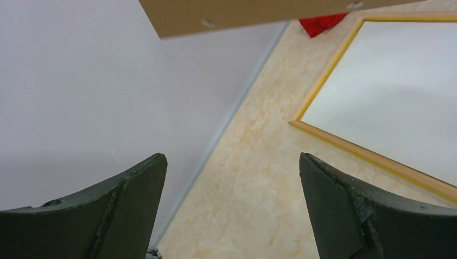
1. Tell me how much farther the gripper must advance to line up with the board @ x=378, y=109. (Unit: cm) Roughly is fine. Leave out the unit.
26
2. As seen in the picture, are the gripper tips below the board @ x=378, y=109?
yes
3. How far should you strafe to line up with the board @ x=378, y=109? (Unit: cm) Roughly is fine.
right by 30
